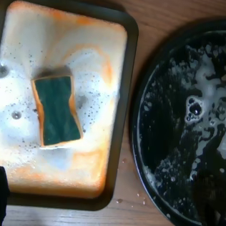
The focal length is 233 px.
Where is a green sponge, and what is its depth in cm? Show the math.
Pixel: (57, 108)
Endpoints: (52, 76), (62, 144)
Size in the image = sqrt((62 - 52)**2 + (144 - 76)**2) = 69 px
True size ~ 8.8 cm
Depth = focal length * true size / size in the image = 233 * 8.8 / 69 = 29.7 cm
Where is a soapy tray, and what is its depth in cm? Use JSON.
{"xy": [20, 140], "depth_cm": 31.3}
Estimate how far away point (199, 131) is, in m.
0.379
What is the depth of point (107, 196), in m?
0.329
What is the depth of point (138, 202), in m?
0.358
